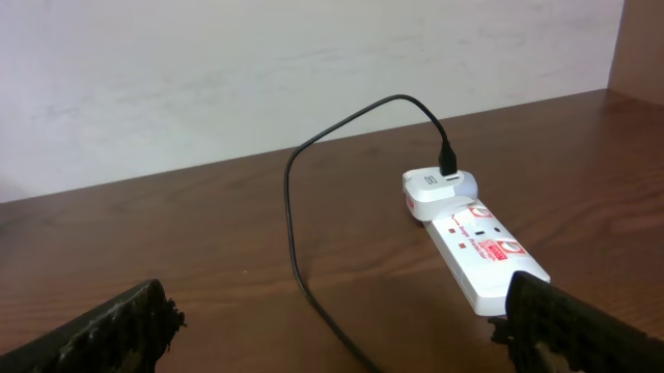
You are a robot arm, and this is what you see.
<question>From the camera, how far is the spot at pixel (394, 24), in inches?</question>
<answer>It's about 21.4 in away.</answer>
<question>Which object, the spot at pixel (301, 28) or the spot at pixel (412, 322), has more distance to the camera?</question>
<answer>My answer is the spot at pixel (301, 28).</answer>
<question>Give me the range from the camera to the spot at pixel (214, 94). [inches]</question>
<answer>Close to 22.2 in.</answer>
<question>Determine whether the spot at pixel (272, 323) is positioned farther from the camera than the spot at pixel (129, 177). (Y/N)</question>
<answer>N.</answer>
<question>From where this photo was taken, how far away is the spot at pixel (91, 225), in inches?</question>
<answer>20.0 in or so.</answer>
